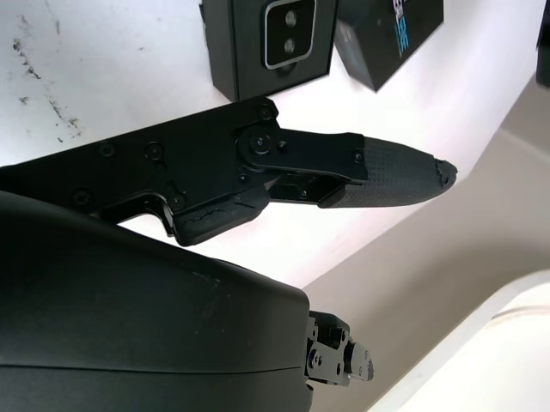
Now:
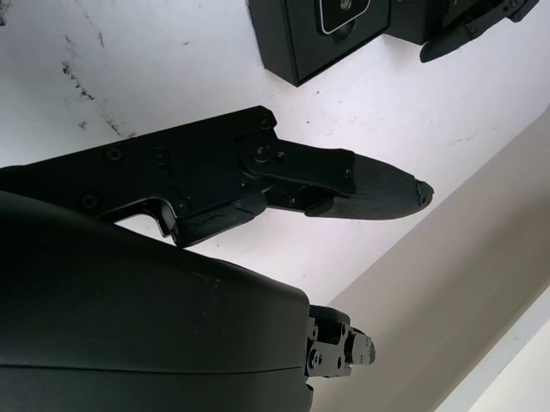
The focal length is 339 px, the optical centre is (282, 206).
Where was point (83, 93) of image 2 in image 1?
[30, 71]
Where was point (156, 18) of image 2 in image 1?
[116, 21]
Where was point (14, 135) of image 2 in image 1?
out of view
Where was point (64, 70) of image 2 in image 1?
[14, 46]
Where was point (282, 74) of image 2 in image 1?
[226, 94]
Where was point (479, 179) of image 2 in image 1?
[408, 225]
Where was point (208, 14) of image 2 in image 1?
[166, 28]
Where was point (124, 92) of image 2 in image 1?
[72, 79]
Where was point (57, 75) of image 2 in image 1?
[5, 49]
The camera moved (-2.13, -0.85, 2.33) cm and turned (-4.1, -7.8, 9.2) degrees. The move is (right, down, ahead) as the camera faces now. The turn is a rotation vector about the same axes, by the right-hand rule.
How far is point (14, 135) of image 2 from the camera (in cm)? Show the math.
In image 1: out of view, so can't triangulate
Depth ≈ 17.0 cm
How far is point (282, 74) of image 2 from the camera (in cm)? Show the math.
In image 1: (226, 94)
Lens distortion: small
With the camera's turn undone = (226, 94) rotated by (4.1, 7.8, -9.2) degrees = (252, 76)
Shift in x = 252 − 282 = -30 px
Pixels from centre = 252 − 282 = -30 px
Depth = (focal length × move right − pixels from centre × move ahead) ÷ shift = (339 × (-2.13) − (-30) × 2.33) ÷ (-30) = (-722.07 − (-69.9)) ÷ (-30) = -652.17 ÷ (-30) = 21.7 cm
